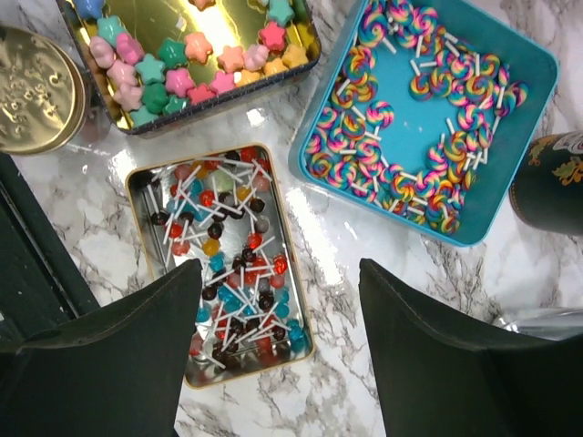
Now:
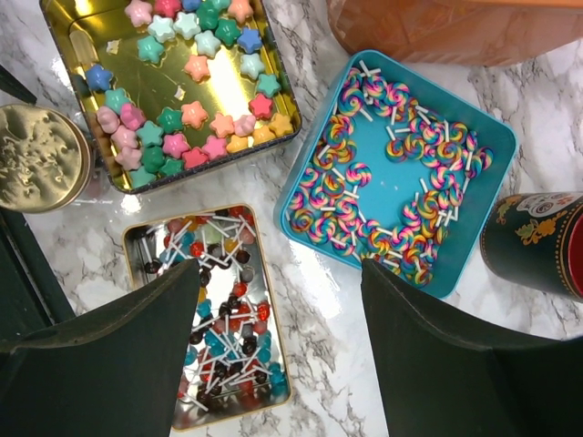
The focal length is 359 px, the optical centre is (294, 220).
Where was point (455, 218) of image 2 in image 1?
[484, 160]
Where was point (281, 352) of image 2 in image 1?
[300, 307]
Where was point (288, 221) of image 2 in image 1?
[305, 166]
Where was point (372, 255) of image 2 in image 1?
[395, 202]
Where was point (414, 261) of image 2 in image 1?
[440, 208]
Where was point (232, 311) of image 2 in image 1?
[247, 264]
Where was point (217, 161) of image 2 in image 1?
[227, 95]
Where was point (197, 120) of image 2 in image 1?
[202, 53]
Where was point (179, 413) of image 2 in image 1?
[195, 371]
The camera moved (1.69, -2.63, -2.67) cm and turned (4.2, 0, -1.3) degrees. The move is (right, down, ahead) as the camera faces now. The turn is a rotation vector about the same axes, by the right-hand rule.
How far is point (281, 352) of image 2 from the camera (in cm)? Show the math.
In image 1: (300, 307)
Lens distortion: small
With the camera's turn undone = (300, 307) rotated by (-4.2, 0, 1.3) degrees = (298, 336)
Disparity in x = 298 − 281 = 17 px
Pixels from centre = 298 − 294 = 4 px
Depth = (focal length × move right − pixels from centre × move ahead) / disparity = (359 × 1.69 − 4 × (-2.67)) / 17 = (606.71 − (-10.68)) / 17 = 617.39 / 17 = 36.3 cm
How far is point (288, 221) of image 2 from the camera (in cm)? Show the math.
In image 1: (305, 166)
Lens distortion: small
With the camera's turn undone = (305, 166) rotated by (-4.2, 0, 1.3) degrees = (306, 193)
Disparity in y = 193 − 221 = -28 px
Pixels from centre = 193 − 220 = -27 px
Depth = (focal length × move down − pixels from centre × move ahead) / disparity = (359 × (-2.63) − (-27) × (-2.67)) / (-28) = (-944.17 − 72.09) / (-28) = -1016.26 / (-28) = 36.3 cm
